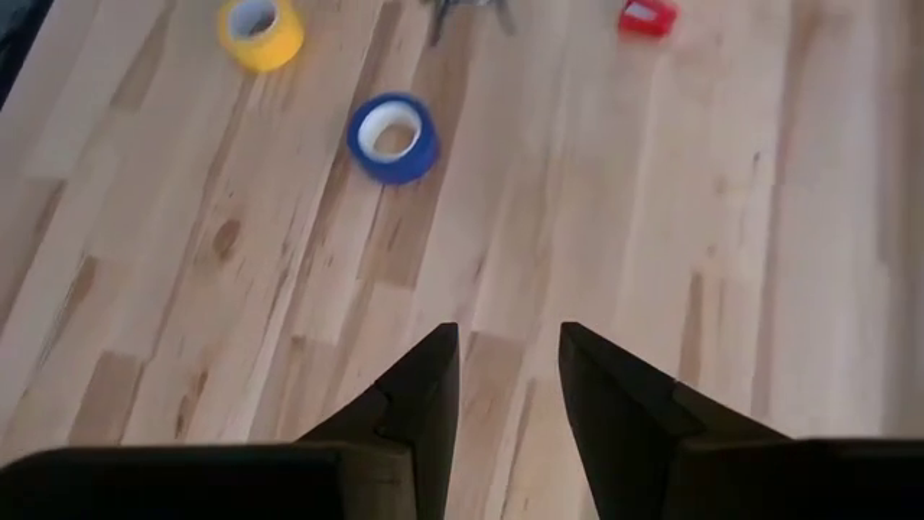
- what sideways move puts the gripper in line with the yellow tape roll? Give it in cm.
- 17.4 cm left
- How far ahead of the fingertips is the yellow tape roll, measured along the gripper's pointing direction? Give it in cm.
- 30.3 cm
- In the wrist-mounted camera's picture, how far above or below the tool's aim does the yellow tape roll appear? Give it in cm.
- 9.4 cm up
